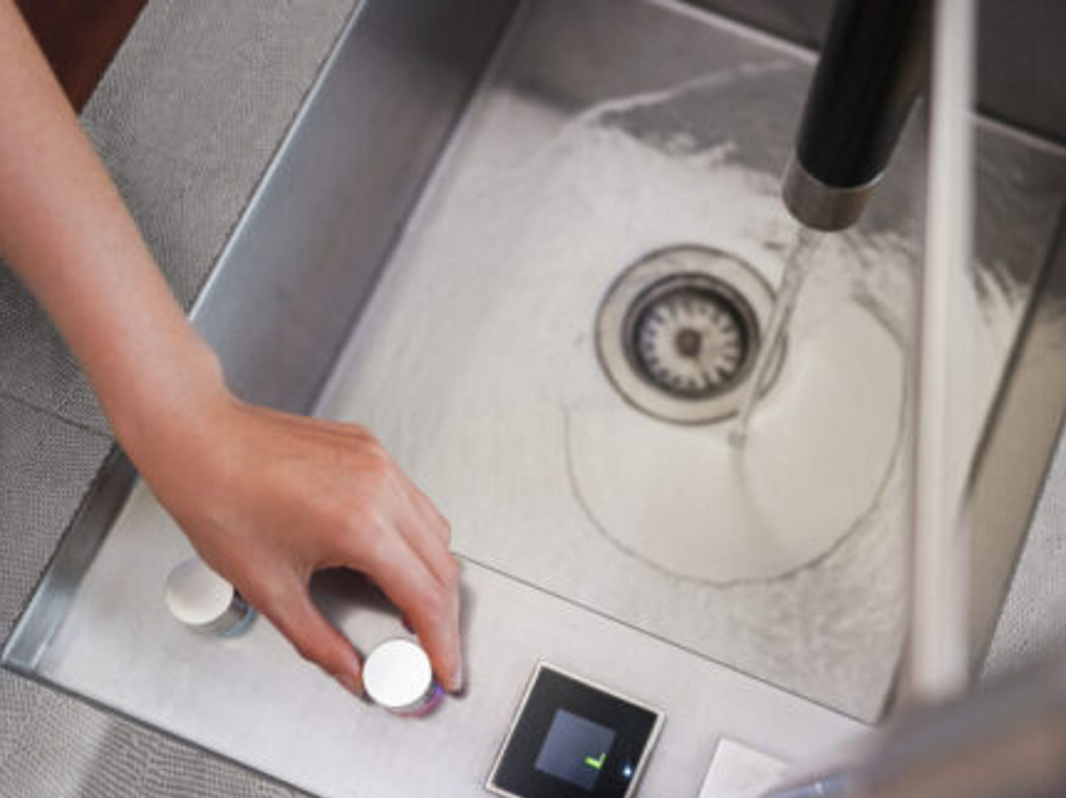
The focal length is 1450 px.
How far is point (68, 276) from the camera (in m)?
0.65
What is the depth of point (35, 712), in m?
0.64
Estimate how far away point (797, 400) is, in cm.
89.8
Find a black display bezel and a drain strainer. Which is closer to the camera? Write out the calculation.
Black display bezel: at (559, 789), depth ≈ 67.0 cm
Drain strainer: at (685, 333), depth ≈ 91.6 cm
Depths: 67.0 < 91.6
Answer: black display bezel
